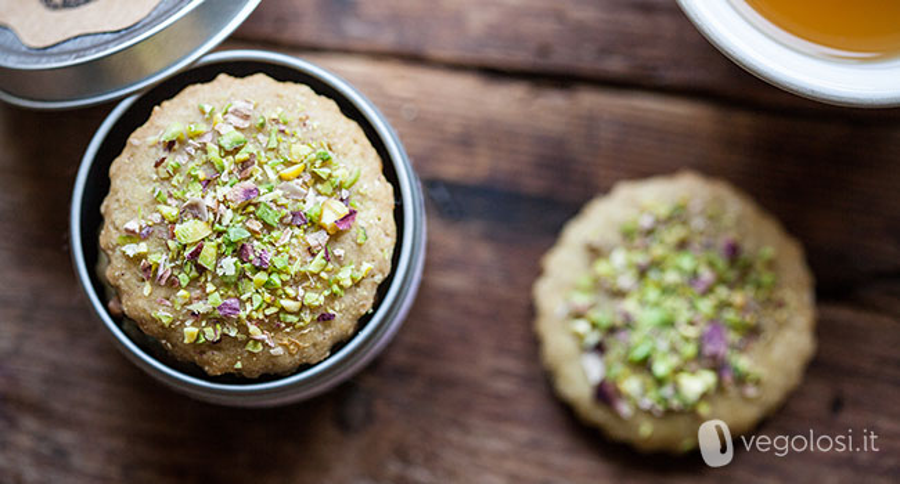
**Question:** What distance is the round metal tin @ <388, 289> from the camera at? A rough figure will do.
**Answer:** 10 inches

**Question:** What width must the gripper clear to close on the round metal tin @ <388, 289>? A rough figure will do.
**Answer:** 3 inches

